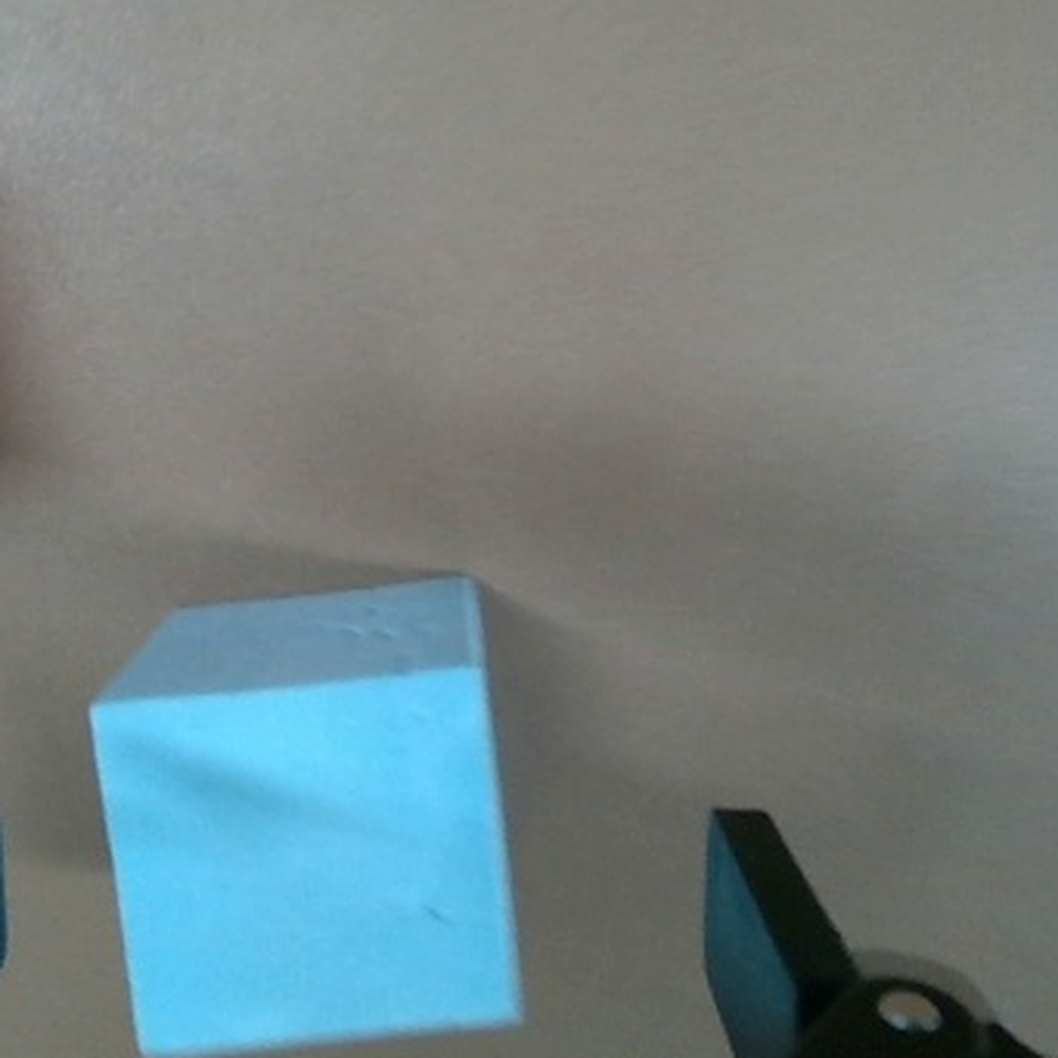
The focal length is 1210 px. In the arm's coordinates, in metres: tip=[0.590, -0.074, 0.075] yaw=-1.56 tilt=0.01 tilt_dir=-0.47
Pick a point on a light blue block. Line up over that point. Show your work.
Light blue block: pixel (290, 749)
Spot straight below the gripper: (361, 811)
Offset right in the image ≈ -0.011 m
Offset up in the image ≈ 0.010 m
Image right, in the arm's axes = (cos(yaw), sin(yaw)) = (cos(-1.56), sin(-1.56)) = (0.011, -1.000)
Image up, in the arm's axes = (-sin(yaw), cos(yaw)) = (1.000, 0.011)
Move = offset right × image right + offset up × image up = -0.011 × (0.011, -1.000) + 0.010 × (1.000, 0.011) = (0.010, 0.011) m
New position = tip + move = (0.590, -0.074) + (0.010, 0.011) = (0.600, -0.063) m
Distance to move = √(0.010² + 0.011²) = 0.015 m
Lined up to begin with (within 0.02 m)? 0.015 < 0.02, so yes
